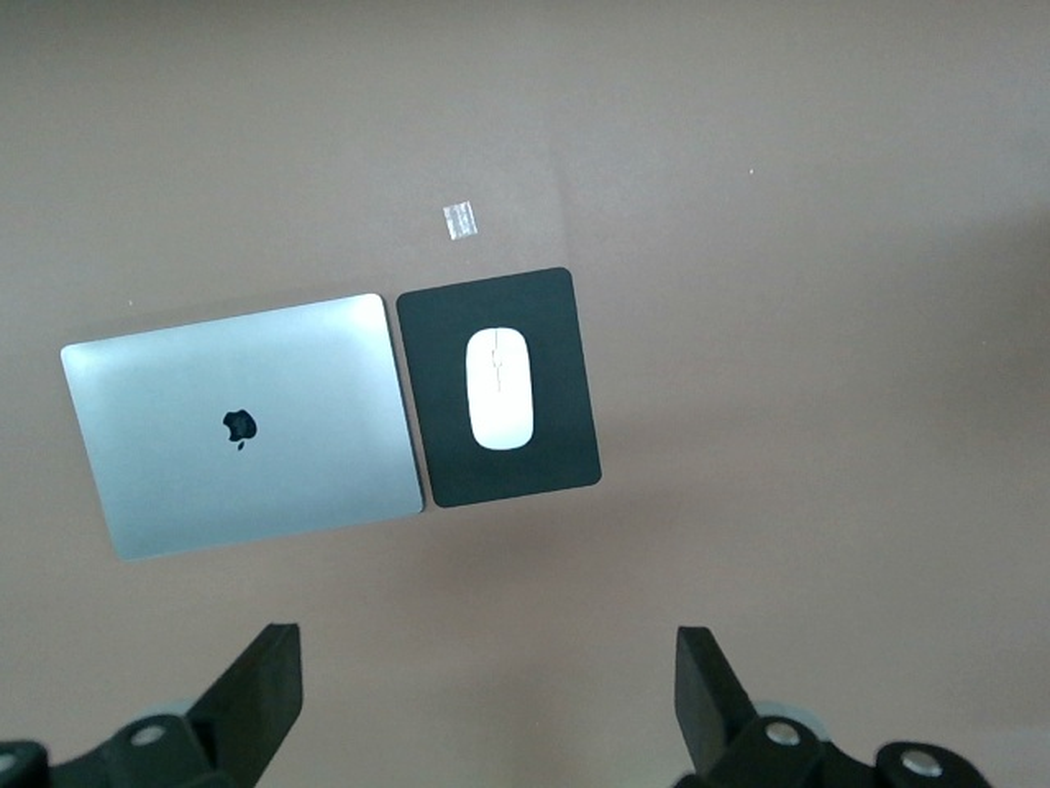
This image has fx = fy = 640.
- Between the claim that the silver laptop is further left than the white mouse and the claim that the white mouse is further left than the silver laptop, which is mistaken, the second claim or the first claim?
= the second claim
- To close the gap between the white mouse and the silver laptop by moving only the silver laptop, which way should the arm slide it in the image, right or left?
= right
